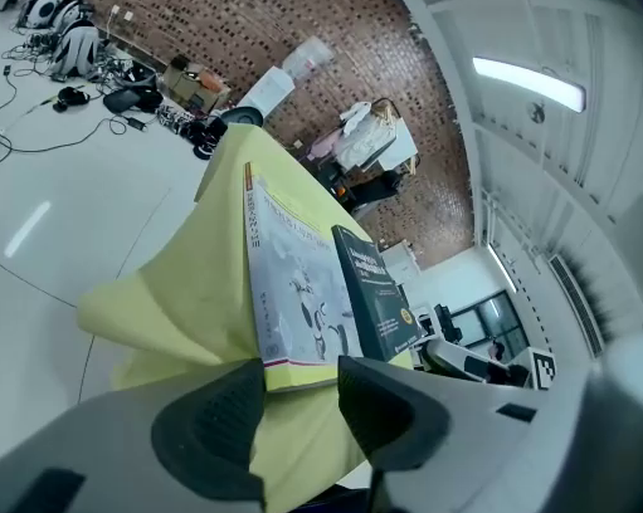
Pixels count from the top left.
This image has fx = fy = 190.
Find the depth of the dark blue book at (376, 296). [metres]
0.34m.
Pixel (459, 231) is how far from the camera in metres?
4.23m.
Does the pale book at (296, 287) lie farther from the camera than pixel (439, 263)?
Nope.
